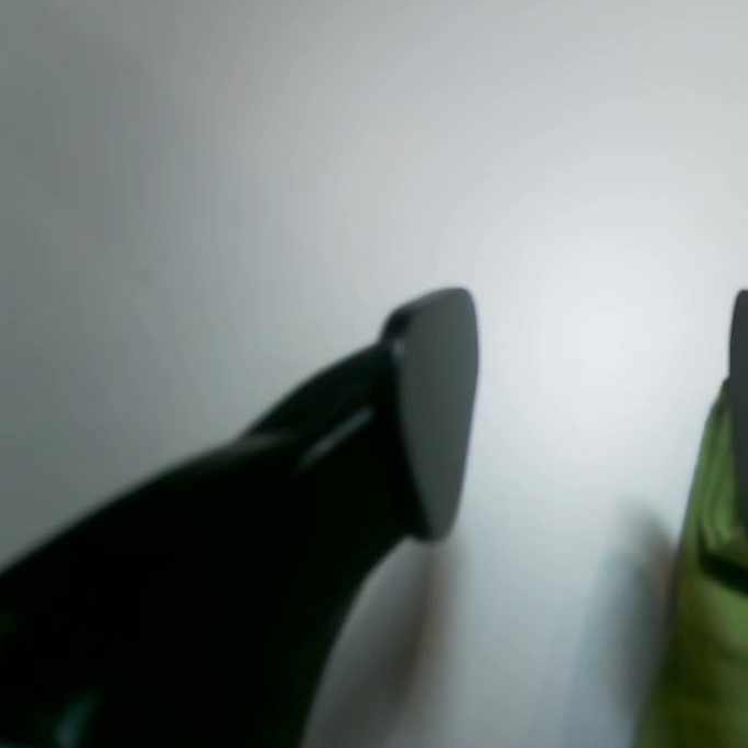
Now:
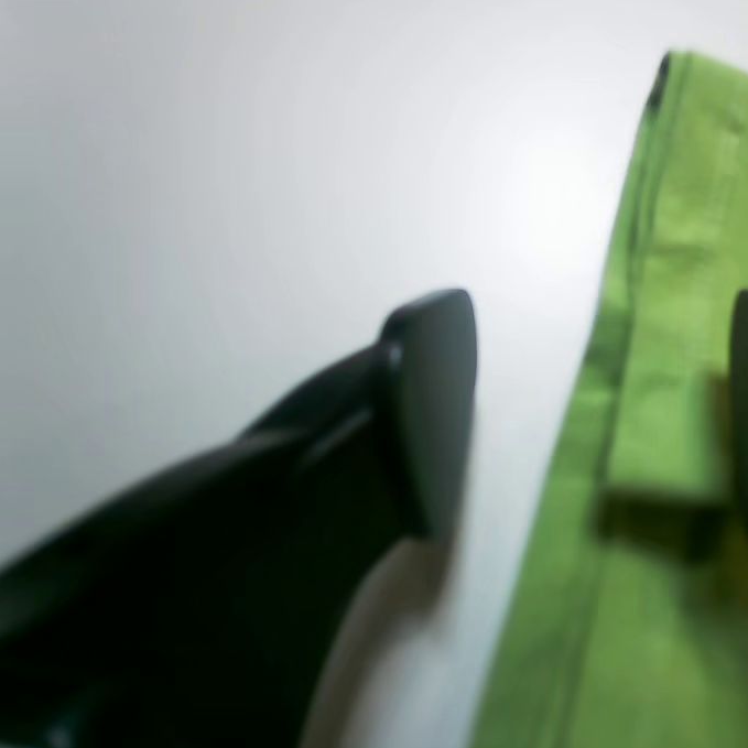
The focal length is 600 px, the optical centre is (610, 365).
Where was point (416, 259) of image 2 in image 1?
[464, 563]
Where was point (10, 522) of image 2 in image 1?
out of view
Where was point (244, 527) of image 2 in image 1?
on the gripper
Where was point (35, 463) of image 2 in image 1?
out of view
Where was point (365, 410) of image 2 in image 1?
on the gripper
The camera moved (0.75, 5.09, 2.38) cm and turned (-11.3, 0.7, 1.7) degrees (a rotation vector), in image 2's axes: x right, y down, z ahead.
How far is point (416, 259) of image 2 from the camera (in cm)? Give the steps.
Same point in image 1: (464, 563)
Lens distortion: small
With the camera's turn undone = (464, 563) rotated by (11.3, -0.7, -1.7) degrees = (467, 443)
Disparity in y = 443 − 259 = 184 px
Pixels from centre = 443 − 365 = 78 px
Depth = (focal length × move down − pixels from centre × move ahead) ÷ disparity = (600 × 5.09 − 78 × 2.38) ÷ 184 = (3054 − 185.64) ÷ 184 = 2868.36 ÷ 184 = 15.6 cm
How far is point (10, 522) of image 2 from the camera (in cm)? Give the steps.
Same point in image 1: out of view, so can't triangulate
Estimated depth ≈ 13.4 cm
